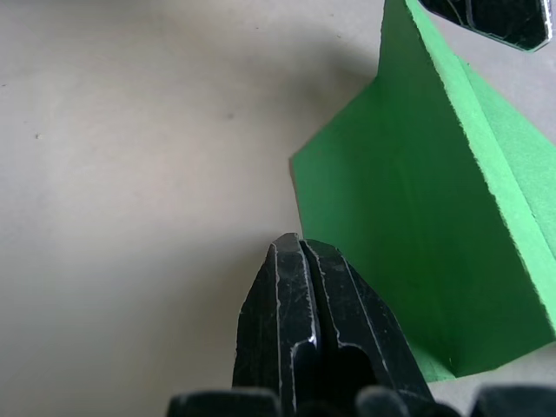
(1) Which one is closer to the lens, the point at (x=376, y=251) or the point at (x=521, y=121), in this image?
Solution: The point at (x=376, y=251)
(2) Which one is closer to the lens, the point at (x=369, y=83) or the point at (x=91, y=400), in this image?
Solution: The point at (x=91, y=400)
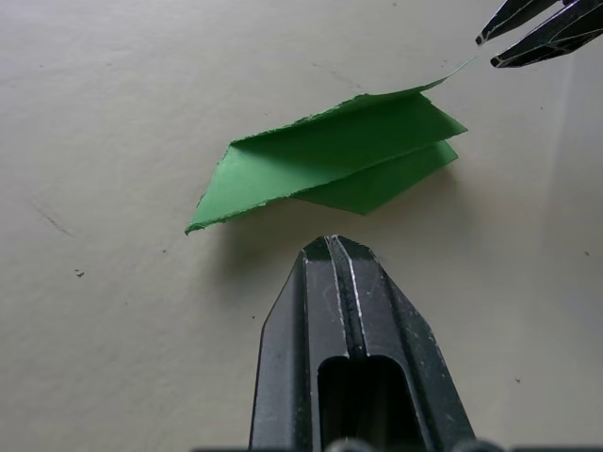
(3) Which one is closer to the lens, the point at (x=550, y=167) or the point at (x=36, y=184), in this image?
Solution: The point at (x=36, y=184)
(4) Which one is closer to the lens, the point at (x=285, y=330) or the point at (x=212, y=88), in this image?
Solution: The point at (x=285, y=330)
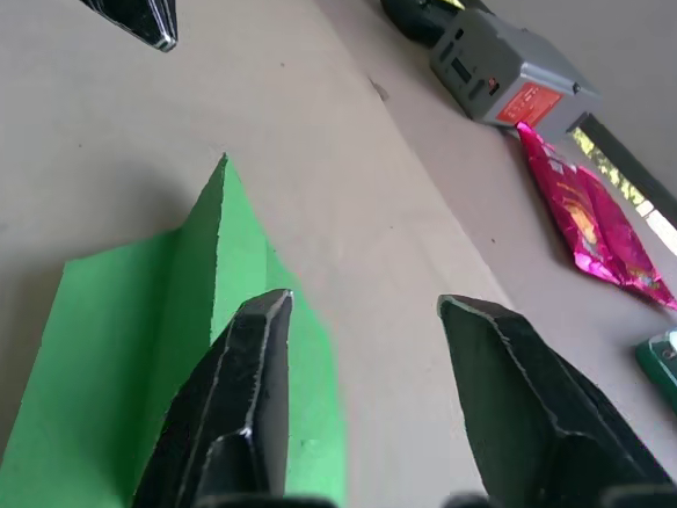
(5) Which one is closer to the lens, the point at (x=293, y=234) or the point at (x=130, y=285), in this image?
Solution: The point at (x=130, y=285)
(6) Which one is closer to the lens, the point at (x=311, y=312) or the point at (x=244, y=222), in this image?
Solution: The point at (x=244, y=222)
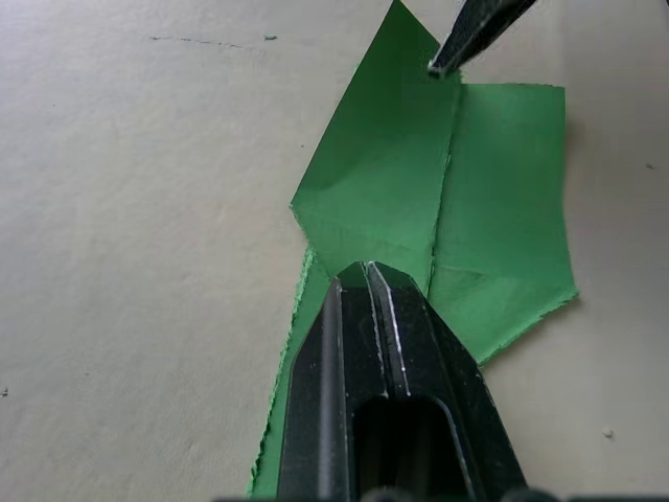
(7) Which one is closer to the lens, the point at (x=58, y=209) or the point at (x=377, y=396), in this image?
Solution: The point at (x=377, y=396)
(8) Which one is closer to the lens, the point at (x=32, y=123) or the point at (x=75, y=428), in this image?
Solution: The point at (x=75, y=428)
